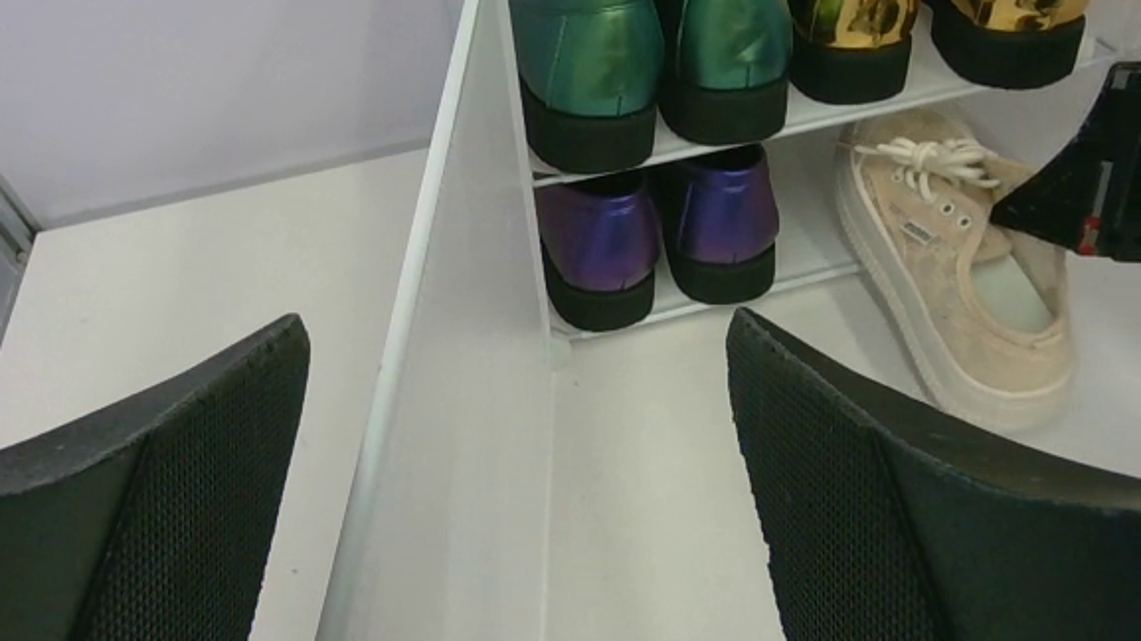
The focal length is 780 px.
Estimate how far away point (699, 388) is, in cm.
52.4
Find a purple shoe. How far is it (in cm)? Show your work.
Pixel: (716, 202)
Opposite edges: (666, 240), (778, 216)
Size in the image = sqrt((778 - 666)**2 + (240 - 216)**2) = 115 px
True size ~ 7.7 cm
Depth = focal length * true size / size in the image = 780 * 7.7 / 115 = 52.2 cm
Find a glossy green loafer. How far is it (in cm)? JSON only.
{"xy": [584, 20], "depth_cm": 40.7}
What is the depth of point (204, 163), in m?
0.73
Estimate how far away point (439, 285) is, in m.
0.22
